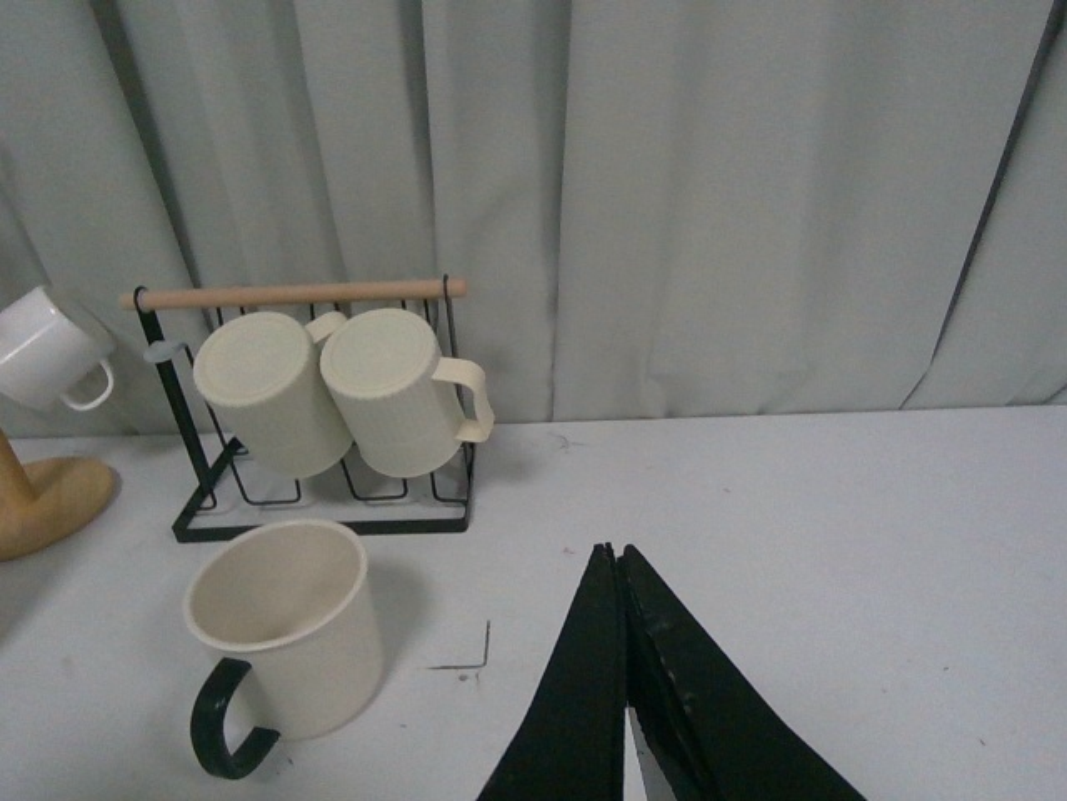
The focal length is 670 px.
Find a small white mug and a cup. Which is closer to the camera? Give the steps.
Small white mug: pixel (54, 342), depth ≈ 47.8 cm
Cup: pixel (279, 604), depth ≈ 40.7 cm
Depths: 40.7 < 47.8
Closer to the camera: cup
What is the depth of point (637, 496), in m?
0.544
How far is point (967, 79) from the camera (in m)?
0.448
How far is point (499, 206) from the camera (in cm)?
49.6
